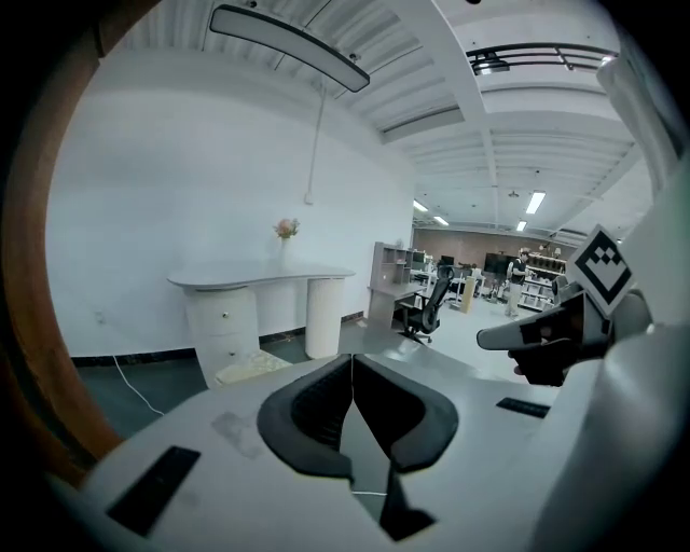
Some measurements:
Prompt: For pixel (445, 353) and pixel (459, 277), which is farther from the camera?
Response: Pixel (459, 277) is further away.

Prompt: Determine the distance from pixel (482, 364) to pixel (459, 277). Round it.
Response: 2.6 metres or so.

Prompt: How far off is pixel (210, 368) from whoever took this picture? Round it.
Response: Close to 0.6 metres.

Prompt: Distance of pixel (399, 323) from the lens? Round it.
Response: 2.1 metres or so.

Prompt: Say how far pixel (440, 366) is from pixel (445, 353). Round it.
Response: They're about 0.7 metres apart.

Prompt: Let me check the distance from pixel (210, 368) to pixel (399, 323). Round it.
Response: Just about 2.0 metres.

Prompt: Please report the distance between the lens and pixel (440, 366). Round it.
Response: It's roughly 1.2 metres from the lens.

